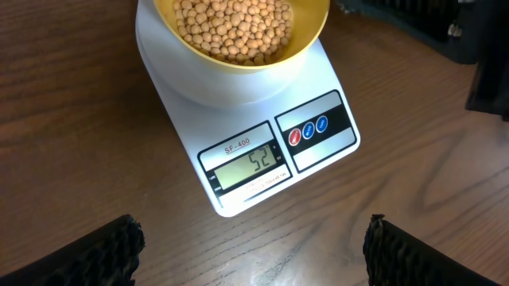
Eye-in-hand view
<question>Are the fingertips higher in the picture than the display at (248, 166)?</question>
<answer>No.</answer>
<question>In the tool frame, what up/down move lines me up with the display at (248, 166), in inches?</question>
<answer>Move the gripper 1.7 inches down.</answer>
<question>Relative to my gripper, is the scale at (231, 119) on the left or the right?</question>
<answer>Left for the scale at (231, 119).</answer>
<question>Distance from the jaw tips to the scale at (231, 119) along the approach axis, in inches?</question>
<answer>Roughly 5.3 inches.</answer>
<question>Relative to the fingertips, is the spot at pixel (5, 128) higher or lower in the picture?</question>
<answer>The spot at pixel (5, 128) is higher in the picture.</answer>
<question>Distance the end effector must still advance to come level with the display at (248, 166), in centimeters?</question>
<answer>12.1 centimeters along the approach axis.</answer>
